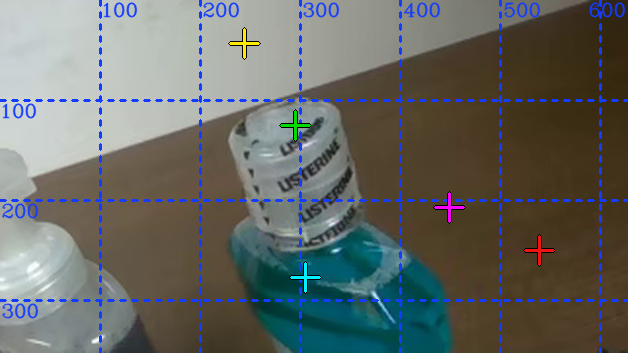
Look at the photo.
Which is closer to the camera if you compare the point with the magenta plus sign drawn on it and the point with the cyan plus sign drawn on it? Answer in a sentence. The point with the cyan plus sign drawn on it is nearer the lens.
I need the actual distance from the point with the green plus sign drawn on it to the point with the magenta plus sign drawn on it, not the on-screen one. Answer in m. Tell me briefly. Just about 0.272m.
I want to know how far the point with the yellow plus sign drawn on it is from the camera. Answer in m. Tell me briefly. Somewhere near 0.599m.
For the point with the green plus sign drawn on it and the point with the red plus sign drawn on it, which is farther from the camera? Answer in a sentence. The point with the red plus sign drawn on it sits farther back.
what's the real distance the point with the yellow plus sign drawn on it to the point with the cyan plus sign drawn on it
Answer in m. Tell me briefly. Roughly 0.456m.
